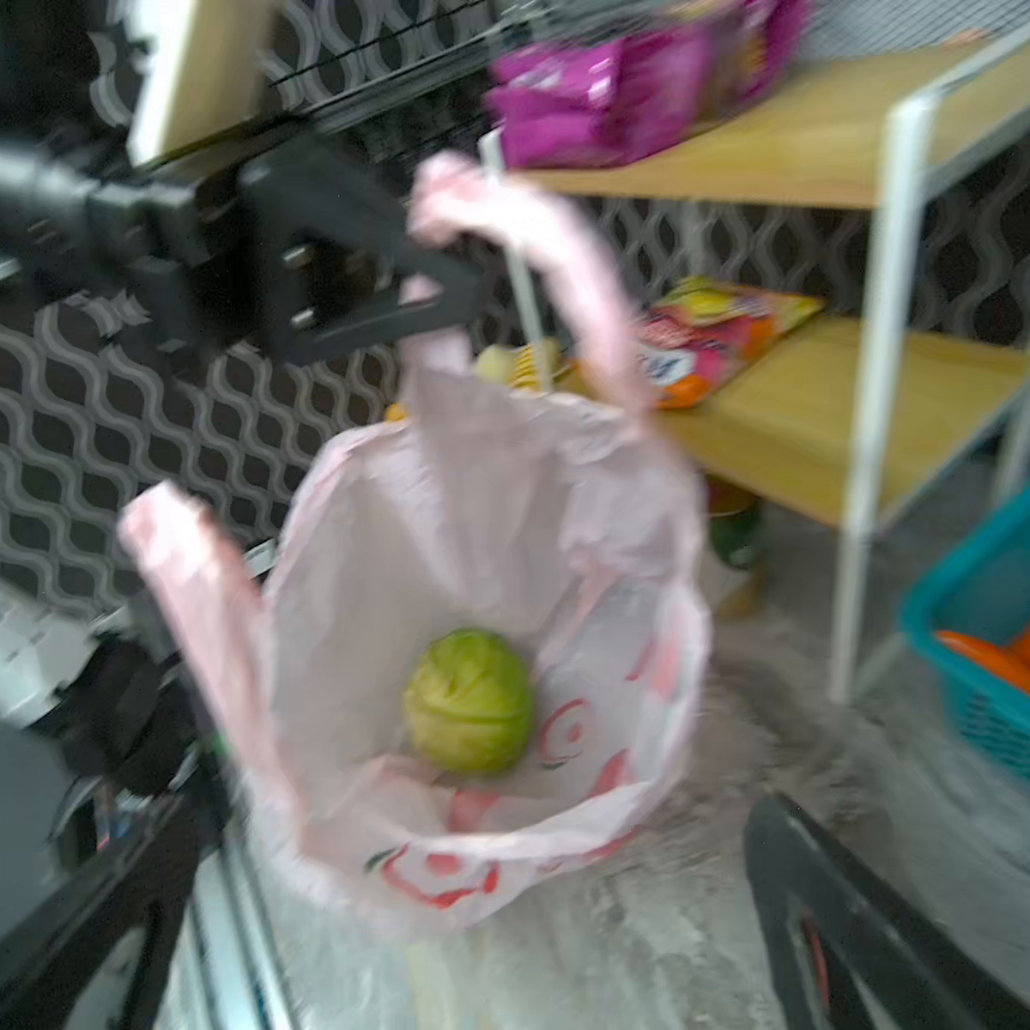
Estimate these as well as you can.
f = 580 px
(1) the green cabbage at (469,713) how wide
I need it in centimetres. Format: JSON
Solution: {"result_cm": 9.0}
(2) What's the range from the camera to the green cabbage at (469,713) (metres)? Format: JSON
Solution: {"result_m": 0.379}
